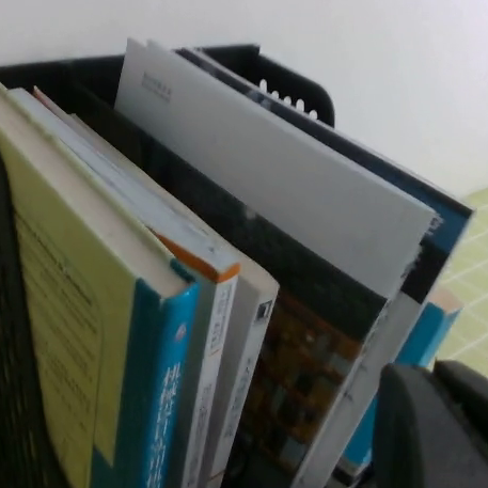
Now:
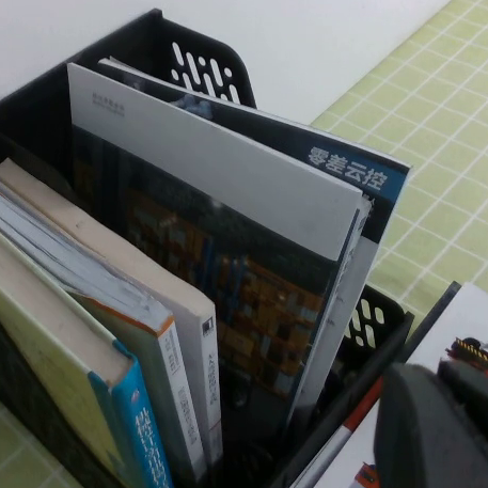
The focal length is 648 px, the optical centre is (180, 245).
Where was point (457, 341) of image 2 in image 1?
hidden
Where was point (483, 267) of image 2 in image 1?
hidden
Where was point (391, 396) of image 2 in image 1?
on the gripper
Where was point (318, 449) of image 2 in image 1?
out of view
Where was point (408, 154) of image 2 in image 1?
hidden
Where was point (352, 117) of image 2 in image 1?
hidden
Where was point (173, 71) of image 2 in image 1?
hidden
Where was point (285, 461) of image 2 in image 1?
out of view
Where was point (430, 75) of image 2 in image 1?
hidden
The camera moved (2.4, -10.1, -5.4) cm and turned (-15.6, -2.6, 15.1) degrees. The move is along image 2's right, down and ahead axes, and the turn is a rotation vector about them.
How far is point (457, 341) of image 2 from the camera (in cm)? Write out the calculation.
Match in image 1: hidden, so can't triangulate
Estimated depth ≈ 53.9 cm
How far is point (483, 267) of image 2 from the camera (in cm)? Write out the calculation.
Match in image 1: hidden, so can't triangulate
Estimated depth ≈ 62.9 cm
